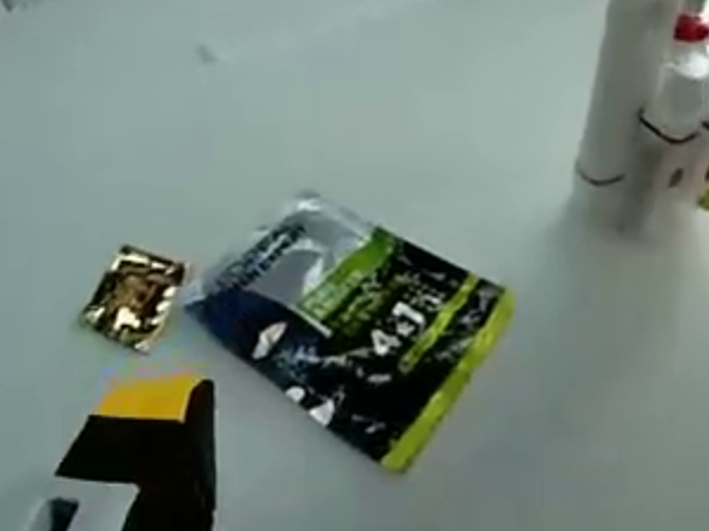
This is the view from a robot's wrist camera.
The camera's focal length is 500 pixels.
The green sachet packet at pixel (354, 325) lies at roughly 0.267 metres from the camera.
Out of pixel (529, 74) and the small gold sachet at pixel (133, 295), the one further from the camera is pixel (529, 74).
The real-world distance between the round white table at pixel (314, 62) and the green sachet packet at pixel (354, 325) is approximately 0.300 metres.
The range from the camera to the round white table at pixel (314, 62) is 0.461 metres.
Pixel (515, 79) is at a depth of 0.412 metres.
